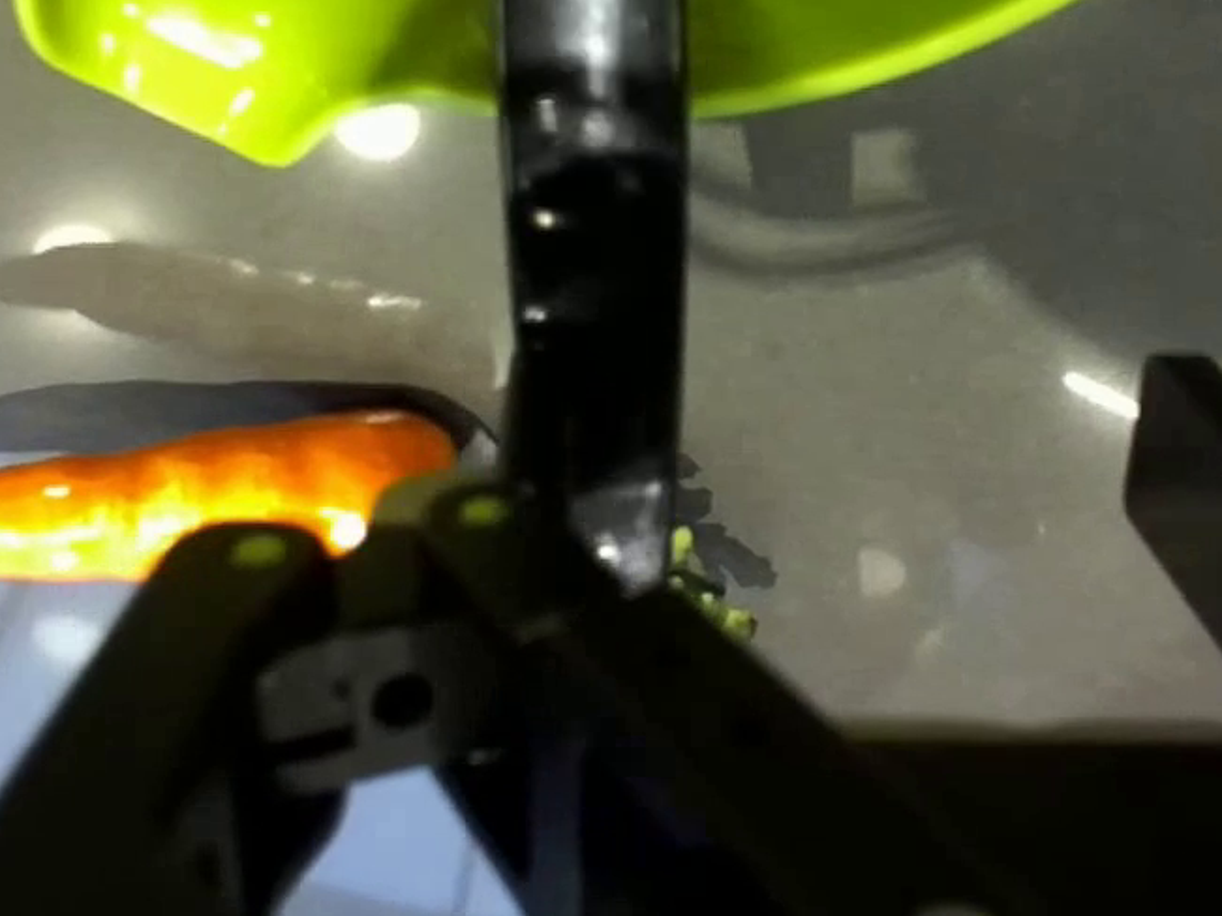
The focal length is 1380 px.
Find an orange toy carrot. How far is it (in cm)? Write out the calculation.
Pixel: (77, 519)
Edges: (108, 456), (124, 579)
Size in pixels = √((124 − 108)² + (579 − 456)²) = 124 px
Real size ≈ 2.5 cm
Depth = focal length × real size / size in pixels = 1380 × 2.5 / 124 = 27.8 cm
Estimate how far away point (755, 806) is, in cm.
7.9
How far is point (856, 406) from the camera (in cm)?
30.5
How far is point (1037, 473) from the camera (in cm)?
31.2
